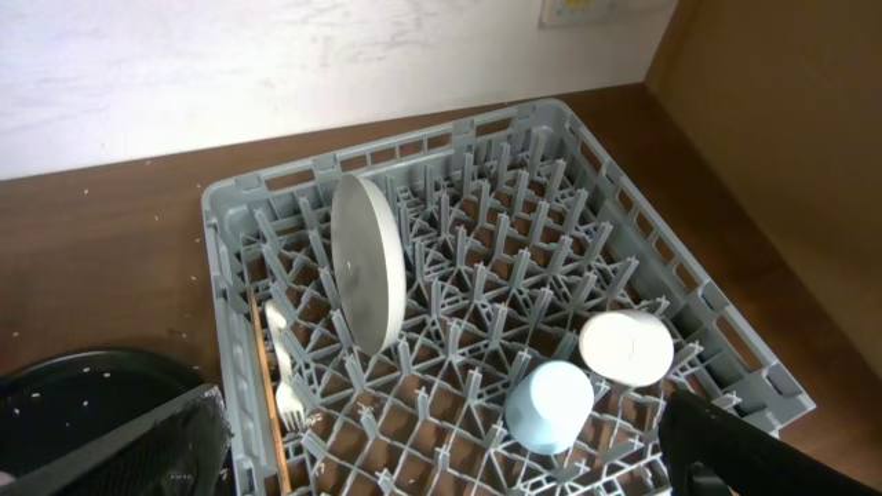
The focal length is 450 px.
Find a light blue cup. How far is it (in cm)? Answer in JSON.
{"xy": [549, 404], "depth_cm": 39.0}
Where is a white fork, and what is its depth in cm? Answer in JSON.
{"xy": [287, 386], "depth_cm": 47.4}
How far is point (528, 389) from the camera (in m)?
0.400
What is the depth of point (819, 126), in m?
0.544
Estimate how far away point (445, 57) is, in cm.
69.1
